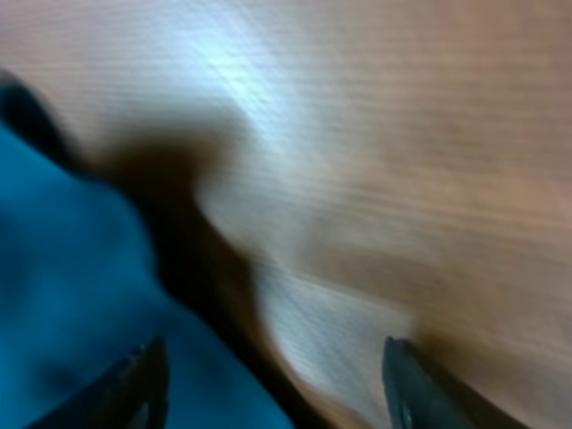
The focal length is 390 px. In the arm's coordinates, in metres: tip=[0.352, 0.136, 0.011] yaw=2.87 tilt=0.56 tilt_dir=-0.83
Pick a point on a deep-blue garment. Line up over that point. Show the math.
Deep-blue garment: pixel (19, 287)
Going straight down, the gripper lands at: (319, 322)
Error right in the picture ≈ -0.111 m
Error up in the picture ≈ -0.002 m
Picture right, in the arm's axes = (cos(yaw), sin(yaw)) = (cos(2.87), sin(2.87)) = (-0.963, 0.268)
Picture up, in the arm's axes = (-sin(yaw), cos(yaw)) = (-0.268, -0.963)
Move = error right × picture right + error up × picture up = -0.111 × (-0.963, 0.268) + (-0.002) × (-0.268, -0.963) = (0.107, -0.028) m
Target = tip + move = (0.352, 0.136) + (0.107, -0.028) = (0.459, 0.108) m
Distance to move = √(0.107² + (-0.028)²) = 0.111 m
Lined up already (within 0.02 m)? 0.111 ≥ 0.02, so no
